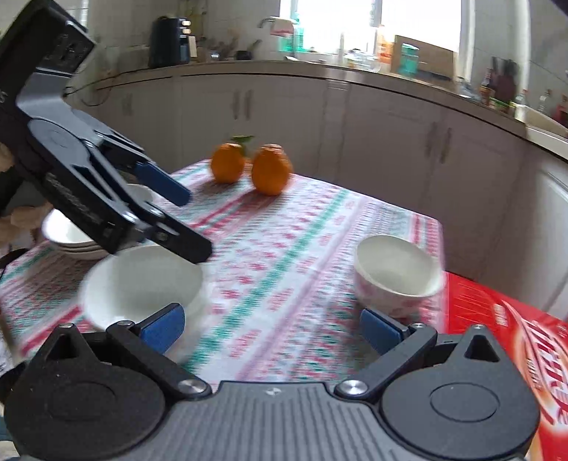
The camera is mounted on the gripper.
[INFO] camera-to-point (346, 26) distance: 123.4 cm.
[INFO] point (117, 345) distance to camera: 7.2 cm.
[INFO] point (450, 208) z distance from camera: 96.1 cm.
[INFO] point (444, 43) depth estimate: 105.7 cm.
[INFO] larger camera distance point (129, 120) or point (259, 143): Point (129, 120).
